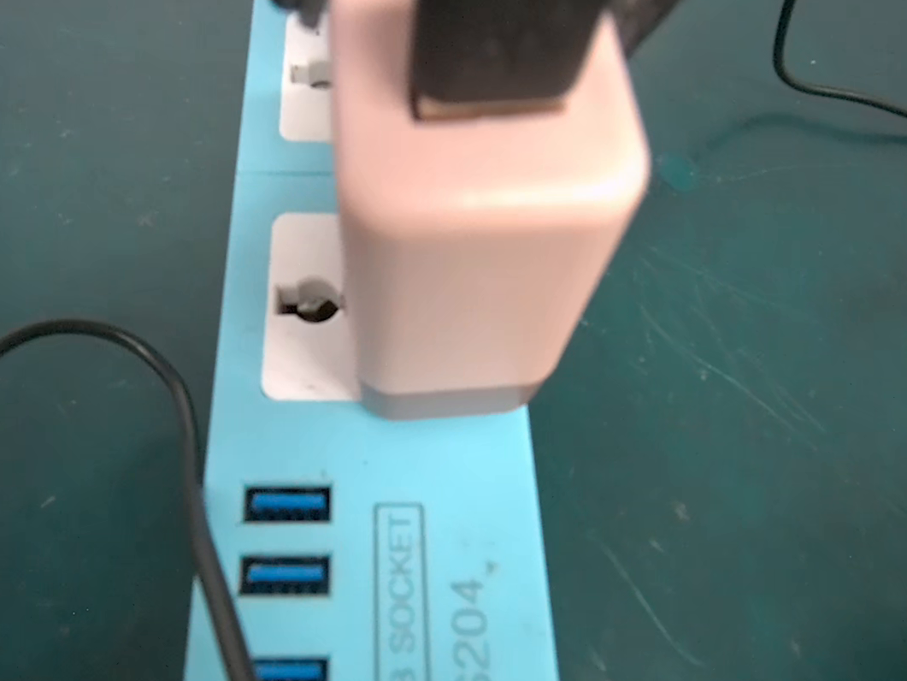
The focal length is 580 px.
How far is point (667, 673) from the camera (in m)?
0.102
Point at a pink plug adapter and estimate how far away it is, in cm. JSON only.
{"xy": [486, 205], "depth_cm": 5.1}
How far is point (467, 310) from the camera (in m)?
0.061
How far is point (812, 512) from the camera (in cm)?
11.7
